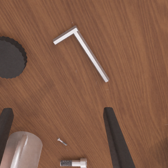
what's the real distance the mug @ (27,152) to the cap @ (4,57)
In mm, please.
162 millimetres
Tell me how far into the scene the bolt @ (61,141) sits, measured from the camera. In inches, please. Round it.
13 inches
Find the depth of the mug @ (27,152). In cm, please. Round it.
30 centimetres
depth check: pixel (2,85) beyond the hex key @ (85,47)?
Yes
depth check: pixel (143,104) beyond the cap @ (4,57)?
Yes
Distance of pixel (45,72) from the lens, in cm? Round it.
26 centimetres
